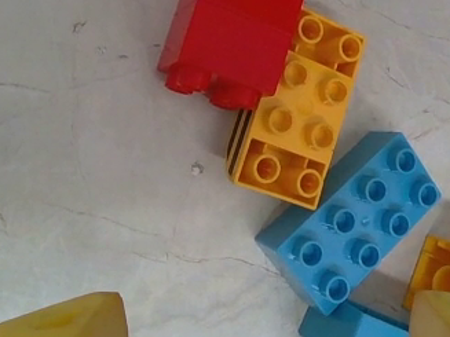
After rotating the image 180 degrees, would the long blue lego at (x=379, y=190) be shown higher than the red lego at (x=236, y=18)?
yes
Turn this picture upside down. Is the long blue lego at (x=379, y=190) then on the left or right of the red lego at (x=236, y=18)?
left
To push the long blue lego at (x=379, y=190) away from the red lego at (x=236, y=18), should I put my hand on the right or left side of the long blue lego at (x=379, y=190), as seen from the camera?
left
